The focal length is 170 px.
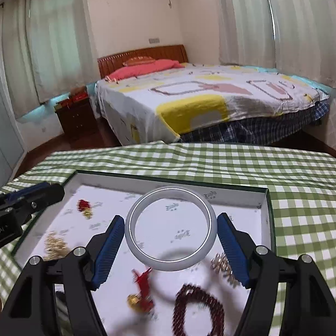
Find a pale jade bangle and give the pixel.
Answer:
(171, 232)

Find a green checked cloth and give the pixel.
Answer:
(325, 201)

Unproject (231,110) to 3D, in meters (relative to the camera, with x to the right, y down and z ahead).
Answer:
(0.193, -0.176, 0.465)

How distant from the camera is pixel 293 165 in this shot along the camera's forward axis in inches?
11.41

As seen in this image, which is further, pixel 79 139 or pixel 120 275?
pixel 79 139

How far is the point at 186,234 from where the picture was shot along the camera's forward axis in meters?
0.192

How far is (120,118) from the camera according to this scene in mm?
773

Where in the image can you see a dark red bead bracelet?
[197, 313]

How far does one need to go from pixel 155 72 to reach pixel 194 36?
1.068m

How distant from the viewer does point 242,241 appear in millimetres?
79

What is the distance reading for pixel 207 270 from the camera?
151 millimetres

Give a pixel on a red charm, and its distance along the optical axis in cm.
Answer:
(84, 205), 24.7 cm

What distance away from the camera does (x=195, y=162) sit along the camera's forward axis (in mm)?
333

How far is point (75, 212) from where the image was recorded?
0.809 ft

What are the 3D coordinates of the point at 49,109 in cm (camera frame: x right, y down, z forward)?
(-165.0, -83.9, 180.4)

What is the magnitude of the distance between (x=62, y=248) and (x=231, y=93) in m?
0.579

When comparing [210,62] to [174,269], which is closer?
[174,269]

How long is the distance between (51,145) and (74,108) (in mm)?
698

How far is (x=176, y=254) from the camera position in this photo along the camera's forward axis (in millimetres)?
173

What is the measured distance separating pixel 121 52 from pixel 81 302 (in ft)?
8.510

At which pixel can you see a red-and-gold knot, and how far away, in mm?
[142, 291], 134 mm

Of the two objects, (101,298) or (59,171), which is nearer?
(101,298)
